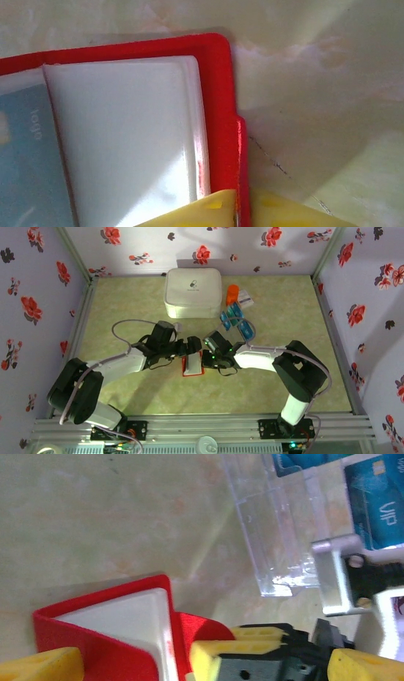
> remaining TCP advance to the teal card located at <26, 194>?
The teal card located at <26, 194> is 18 millimetres ahead.
> Work out how far left or right the teal card located at <26, 194> is from the claw.
Something like 87 millimetres to the left.
